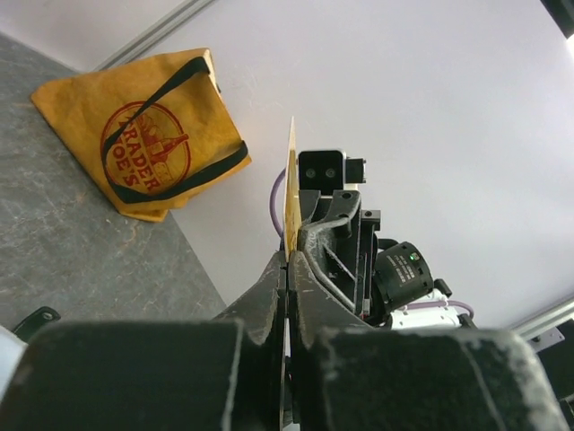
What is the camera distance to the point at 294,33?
0.810 m

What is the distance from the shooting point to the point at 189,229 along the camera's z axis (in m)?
0.845

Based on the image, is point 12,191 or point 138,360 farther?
point 12,191

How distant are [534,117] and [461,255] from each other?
0.340 metres

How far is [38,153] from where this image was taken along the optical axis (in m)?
0.518

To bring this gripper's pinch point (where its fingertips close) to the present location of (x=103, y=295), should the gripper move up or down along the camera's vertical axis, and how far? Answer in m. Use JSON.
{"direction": "down", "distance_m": 0.090}

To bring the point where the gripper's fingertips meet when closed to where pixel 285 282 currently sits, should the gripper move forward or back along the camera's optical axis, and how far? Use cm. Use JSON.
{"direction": "back", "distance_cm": 3.9}

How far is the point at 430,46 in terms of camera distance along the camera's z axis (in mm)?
774

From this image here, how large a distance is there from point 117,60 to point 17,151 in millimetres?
463

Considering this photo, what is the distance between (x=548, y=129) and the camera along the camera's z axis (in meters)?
0.757

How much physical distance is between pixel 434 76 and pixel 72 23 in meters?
0.769

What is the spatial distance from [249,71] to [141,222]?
1.415 feet

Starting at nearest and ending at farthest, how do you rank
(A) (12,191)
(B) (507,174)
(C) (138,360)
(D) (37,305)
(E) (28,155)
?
(C) (138,360) → (D) (37,305) → (A) (12,191) → (E) (28,155) → (B) (507,174)

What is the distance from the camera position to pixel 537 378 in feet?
0.101

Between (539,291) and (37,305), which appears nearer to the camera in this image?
(37,305)

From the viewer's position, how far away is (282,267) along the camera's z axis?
0.413ft

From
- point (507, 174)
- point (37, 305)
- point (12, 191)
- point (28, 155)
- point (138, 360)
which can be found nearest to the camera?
point (138, 360)

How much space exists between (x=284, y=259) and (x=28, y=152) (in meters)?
0.536

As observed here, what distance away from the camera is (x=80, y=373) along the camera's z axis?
31 mm

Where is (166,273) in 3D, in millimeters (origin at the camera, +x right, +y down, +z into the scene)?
(-235, 106, 653)

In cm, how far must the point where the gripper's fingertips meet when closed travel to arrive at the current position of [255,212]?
69.4

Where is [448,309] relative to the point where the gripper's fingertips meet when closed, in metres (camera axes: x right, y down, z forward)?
(0.219, 0.109, 0.336)

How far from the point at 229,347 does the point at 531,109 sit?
930 mm

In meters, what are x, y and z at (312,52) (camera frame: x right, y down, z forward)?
(0.047, -0.378, 0.807)

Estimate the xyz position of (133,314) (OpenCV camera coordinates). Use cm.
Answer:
(-23.4, 14.4, 51.4)

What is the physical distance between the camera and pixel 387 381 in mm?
30
